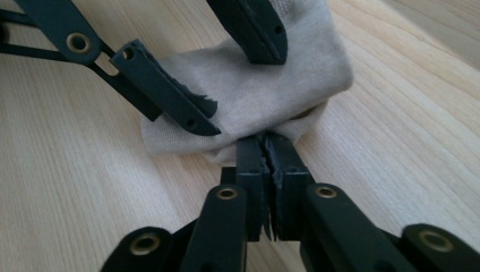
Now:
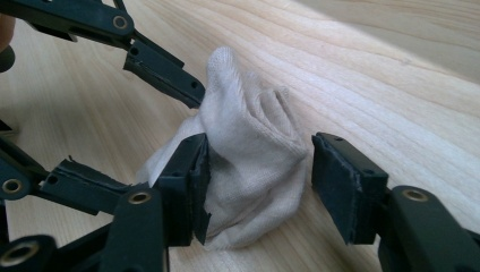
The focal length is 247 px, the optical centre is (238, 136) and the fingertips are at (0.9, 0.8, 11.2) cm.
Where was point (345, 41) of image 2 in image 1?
[371, 9]
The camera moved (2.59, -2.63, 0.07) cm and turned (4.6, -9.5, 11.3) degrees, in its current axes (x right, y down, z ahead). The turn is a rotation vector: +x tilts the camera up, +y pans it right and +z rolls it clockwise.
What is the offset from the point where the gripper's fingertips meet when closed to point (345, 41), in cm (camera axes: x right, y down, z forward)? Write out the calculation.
Match in image 1: (371, 9)
Lens distortion: small
Corrected for the turn = (371, 9) rotated by (-4.6, 9.5, -11.3) degrees = (393, -7)
Parallax in x = 393 − 345 = 48 px
Pixels from centre = 393 − 238 = 155 px
Depth = (focal length × move right − pixels from centre × move ahead) / parallax = (247 × 2.59 − 155 × 0.07) / 48 = (639.73 − 10.85) / 48 = 628.88 / 48 = 13.1 cm
Right of the camera = (x − centre x) × depth / focal length = (345 − 238) × 13.1 / 247 = 5.7 cm
Down from the camera = (y − centre y) × depth / focal length = (41 − 136) × 13.1 / 247 = -5.0 cm
Offset = (right, down, depth) − fingertips = (5.7, -5.0, 13.1) − (0.9, 0.8, 11.2) = (4.8, -5.8, 1.9) cm
Between the fingers? no
